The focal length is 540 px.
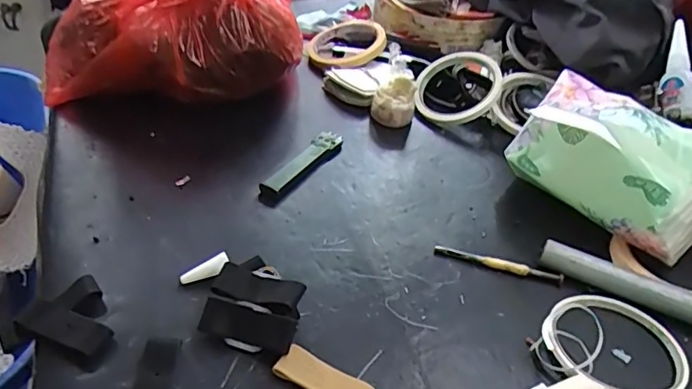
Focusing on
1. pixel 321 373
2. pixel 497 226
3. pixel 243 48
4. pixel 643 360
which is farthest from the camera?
pixel 243 48

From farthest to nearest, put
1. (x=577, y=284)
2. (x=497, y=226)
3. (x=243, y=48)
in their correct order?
(x=243, y=48)
(x=497, y=226)
(x=577, y=284)

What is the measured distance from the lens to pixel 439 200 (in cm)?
46.7

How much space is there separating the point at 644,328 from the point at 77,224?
41.4 centimetres

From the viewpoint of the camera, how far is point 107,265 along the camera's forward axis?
381 millimetres

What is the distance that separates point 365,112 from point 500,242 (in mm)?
209

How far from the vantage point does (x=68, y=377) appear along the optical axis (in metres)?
0.31

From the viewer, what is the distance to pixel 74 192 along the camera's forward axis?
1.438 ft

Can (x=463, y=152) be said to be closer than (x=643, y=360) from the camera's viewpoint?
No

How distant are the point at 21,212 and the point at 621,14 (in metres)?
0.66

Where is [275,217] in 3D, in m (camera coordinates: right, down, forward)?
(-0.057, 0.019, 0.435)

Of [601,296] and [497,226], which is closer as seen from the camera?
[601,296]

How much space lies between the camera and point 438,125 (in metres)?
0.55

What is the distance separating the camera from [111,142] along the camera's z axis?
501mm

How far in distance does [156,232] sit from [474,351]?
0.808ft

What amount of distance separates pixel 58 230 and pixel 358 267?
0.23m

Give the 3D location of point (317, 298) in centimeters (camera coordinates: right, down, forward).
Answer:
(-1.9, 7.1, 37.0)

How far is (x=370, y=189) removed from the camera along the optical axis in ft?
1.55

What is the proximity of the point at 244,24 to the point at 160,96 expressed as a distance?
113 millimetres

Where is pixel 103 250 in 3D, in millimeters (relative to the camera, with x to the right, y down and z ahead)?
(-176, 41, 393)

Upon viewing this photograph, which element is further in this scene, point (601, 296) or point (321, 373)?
point (601, 296)

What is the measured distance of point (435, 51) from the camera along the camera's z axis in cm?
62.4

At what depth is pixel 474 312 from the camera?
377 millimetres
